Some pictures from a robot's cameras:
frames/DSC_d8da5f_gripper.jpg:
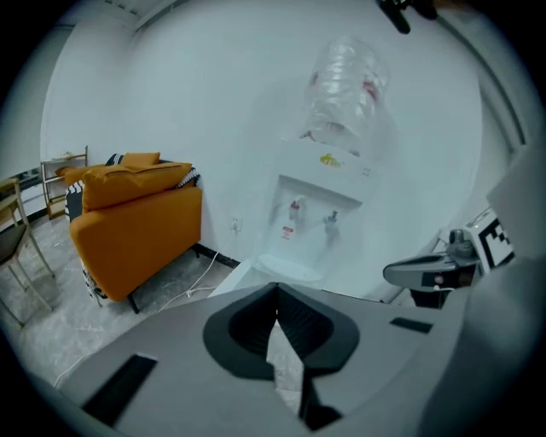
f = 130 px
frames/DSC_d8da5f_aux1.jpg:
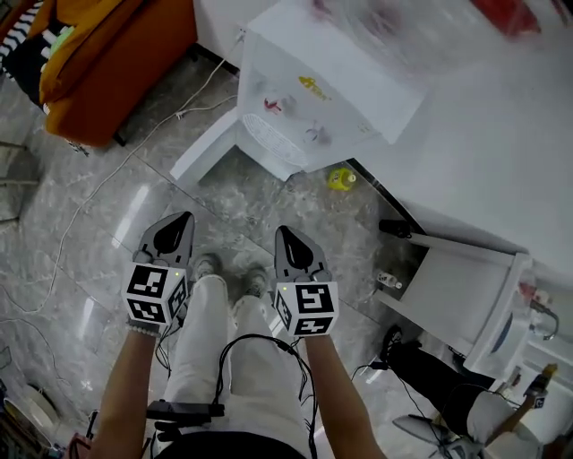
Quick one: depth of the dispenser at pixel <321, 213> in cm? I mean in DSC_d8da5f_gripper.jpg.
about 37.5 centimeters
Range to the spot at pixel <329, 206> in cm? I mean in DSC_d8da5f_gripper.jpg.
about 36.1 centimeters
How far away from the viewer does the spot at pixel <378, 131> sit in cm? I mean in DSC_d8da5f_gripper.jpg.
about 44.0 centimeters
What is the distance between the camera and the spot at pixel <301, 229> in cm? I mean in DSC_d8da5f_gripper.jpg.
about 40.4 centimeters
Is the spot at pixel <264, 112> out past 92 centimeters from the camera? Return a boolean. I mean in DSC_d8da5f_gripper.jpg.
false
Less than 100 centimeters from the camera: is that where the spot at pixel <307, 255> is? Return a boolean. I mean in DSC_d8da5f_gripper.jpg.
true
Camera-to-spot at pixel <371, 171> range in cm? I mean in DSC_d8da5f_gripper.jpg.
about 27.5 centimeters
